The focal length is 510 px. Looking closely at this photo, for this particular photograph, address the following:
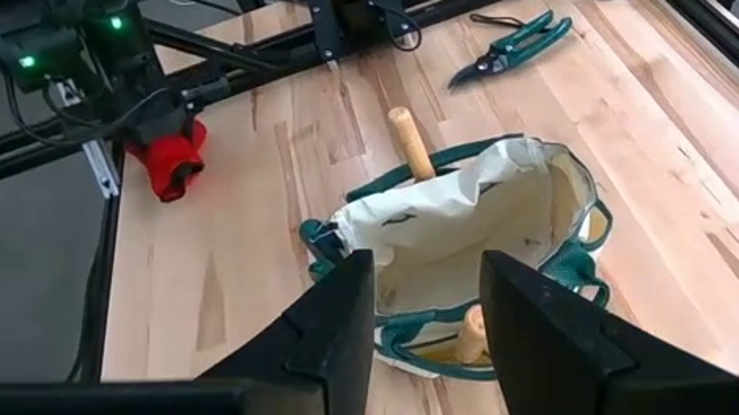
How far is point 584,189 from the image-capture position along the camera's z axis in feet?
1.112

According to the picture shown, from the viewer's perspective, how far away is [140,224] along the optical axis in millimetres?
622

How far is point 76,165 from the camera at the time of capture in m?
2.070

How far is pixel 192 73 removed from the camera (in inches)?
28.64

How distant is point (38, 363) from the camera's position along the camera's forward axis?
5.226 ft

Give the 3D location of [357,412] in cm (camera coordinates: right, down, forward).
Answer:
(-0.2, 3.3, 8.4)

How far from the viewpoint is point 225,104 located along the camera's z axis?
2.306 feet

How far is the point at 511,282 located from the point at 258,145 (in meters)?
0.588

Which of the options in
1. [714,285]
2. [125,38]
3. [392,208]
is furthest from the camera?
[125,38]

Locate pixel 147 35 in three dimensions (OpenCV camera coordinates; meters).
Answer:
(-0.238, -0.185, 0.542)

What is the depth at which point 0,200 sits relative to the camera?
81.62 inches

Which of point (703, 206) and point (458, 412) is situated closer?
point (458, 412)

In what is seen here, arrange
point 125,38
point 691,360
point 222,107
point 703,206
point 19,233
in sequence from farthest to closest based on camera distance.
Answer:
point 19,233, point 222,107, point 125,38, point 703,206, point 691,360

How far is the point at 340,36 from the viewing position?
0.676 m

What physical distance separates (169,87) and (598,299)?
49.2 cm

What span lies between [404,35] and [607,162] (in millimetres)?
324

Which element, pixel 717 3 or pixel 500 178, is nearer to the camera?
pixel 500 178

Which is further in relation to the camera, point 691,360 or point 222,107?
point 222,107

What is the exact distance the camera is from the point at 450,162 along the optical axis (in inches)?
16.15

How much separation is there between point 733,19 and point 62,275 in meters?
1.942

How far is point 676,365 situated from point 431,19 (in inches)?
26.77

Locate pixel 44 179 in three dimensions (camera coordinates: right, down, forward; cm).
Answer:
(-130.4, -11.3, 207.5)

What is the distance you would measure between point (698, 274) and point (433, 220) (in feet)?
0.768
